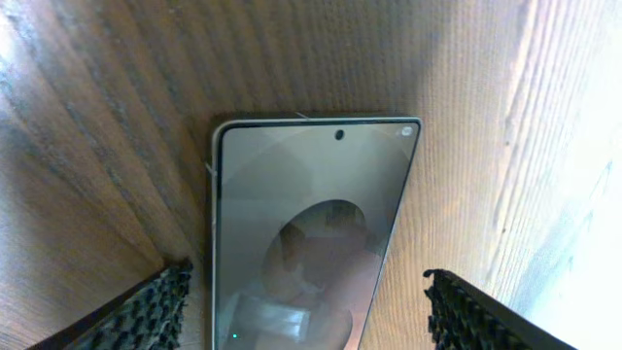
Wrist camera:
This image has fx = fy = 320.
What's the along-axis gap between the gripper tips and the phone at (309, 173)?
Approximately 2.9 cm

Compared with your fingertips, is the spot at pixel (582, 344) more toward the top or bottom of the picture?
Bottom

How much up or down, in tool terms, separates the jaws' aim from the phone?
Up by 2.4 cm

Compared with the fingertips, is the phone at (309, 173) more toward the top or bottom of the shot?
Top

